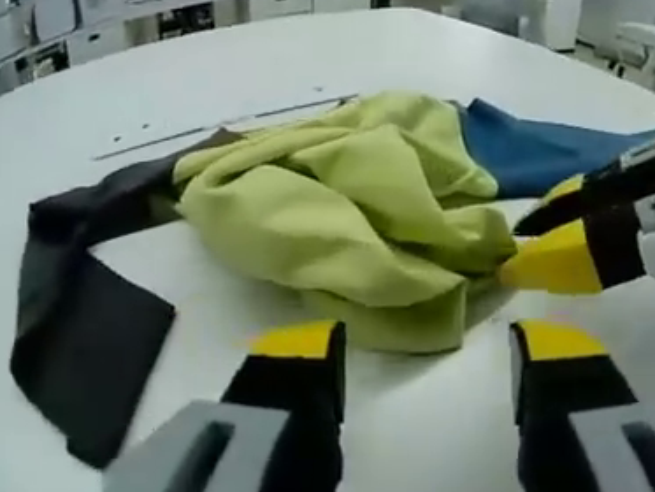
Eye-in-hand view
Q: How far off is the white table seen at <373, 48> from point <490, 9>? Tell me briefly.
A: 87.8 in or so.
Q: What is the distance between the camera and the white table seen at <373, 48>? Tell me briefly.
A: 20.4 in or so.
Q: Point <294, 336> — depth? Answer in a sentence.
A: It's 4.3 in away.
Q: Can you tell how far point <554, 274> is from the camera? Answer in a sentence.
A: That's 5.1 in.
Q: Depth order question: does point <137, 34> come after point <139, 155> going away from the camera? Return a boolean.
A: true
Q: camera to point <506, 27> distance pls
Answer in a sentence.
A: It's 77.2 in away.
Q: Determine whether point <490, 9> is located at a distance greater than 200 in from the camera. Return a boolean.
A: false
